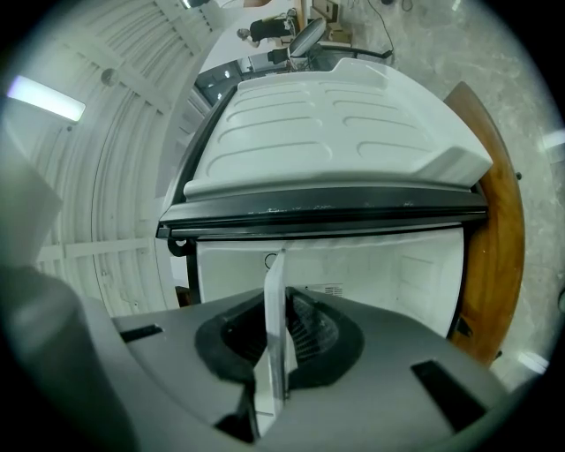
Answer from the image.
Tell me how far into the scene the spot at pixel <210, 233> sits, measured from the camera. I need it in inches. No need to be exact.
5 in.

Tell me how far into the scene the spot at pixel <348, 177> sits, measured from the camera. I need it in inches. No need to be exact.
4 in.

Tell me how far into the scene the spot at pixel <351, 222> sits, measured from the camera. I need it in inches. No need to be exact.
4 in.

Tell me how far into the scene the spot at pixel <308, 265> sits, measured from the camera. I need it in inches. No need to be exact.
14 in.

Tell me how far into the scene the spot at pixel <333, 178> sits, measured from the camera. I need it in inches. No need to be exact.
4 in.

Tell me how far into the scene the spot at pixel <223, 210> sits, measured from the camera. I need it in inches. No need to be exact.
4 in.

